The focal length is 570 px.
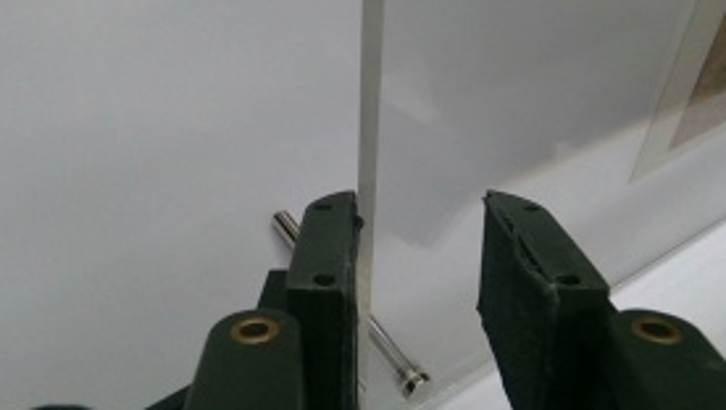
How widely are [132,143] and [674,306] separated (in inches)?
7.16

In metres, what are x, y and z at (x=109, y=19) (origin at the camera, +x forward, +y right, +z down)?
(0.214, -0.095, -0.070)

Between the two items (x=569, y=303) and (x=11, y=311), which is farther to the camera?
(x=11, y=311)

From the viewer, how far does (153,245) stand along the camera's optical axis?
0.16 meters

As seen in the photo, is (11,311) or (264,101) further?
(264,101)

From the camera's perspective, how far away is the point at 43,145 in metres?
0.18

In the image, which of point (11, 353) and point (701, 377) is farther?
point (11, 353)

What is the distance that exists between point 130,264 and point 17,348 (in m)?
0.03

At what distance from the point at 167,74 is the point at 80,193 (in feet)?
0.18

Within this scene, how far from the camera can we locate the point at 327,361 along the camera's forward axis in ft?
0.26

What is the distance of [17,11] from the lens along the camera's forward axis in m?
0.21

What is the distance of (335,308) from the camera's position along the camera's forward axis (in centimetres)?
7.8

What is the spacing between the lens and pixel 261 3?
0.24m

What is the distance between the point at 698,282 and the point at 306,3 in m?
0.18

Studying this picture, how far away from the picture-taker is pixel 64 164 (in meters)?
0.17

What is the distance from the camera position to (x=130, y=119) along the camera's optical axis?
0.19m

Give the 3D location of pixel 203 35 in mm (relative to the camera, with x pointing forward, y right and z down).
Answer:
(219, -61, -65)
